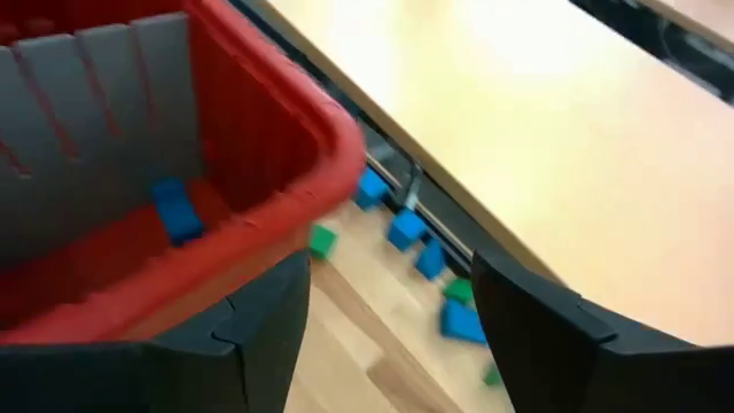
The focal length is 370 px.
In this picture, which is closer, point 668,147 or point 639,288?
point 639,288

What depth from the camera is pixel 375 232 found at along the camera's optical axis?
1.391 feet

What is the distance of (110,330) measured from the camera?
0.138 metres

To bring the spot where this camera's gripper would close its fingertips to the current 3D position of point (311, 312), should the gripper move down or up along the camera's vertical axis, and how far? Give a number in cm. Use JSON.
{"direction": "down", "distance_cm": 8.1}

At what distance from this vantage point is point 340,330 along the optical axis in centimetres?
34.9

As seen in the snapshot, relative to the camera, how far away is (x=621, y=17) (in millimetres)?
1847

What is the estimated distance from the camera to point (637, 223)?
48.4 cm

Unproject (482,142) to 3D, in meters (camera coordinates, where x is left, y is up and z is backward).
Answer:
(-0.156, 0.087, -0.498)

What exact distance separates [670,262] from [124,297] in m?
0.568

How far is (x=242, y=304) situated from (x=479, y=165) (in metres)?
0.440

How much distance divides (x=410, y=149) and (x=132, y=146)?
302 millimetres

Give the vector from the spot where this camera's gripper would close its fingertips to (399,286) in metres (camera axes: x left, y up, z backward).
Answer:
(-0.025, -0.064, -0.283)

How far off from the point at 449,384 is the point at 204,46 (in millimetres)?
348

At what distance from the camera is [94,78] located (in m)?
0.242

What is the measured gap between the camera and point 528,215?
442mm

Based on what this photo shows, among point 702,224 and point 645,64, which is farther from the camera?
point 645,64

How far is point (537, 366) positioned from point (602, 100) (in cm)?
73.3

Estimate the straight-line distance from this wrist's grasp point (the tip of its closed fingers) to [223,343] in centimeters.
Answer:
6.1

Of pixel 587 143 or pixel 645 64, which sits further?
pixel 645 64

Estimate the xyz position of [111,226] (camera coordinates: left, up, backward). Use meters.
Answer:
(0.228, -0.017, -0.331)

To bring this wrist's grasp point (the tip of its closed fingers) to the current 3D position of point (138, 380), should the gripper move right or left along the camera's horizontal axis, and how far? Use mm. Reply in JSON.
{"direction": "left", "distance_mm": 32}

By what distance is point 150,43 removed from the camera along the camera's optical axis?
252mm

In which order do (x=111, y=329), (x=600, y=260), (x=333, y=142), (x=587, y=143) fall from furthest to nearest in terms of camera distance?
(x=587, y=143), (x=600, y=260), (x=333, y=142), (x=111, y=329)

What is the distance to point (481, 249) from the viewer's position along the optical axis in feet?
1.425

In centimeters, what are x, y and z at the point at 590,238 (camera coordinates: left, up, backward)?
(-27.0, -3.7, -44.6)

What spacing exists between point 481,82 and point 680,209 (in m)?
0.340

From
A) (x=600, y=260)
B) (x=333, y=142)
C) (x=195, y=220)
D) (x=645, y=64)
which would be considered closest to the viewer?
(x=333, y=142)
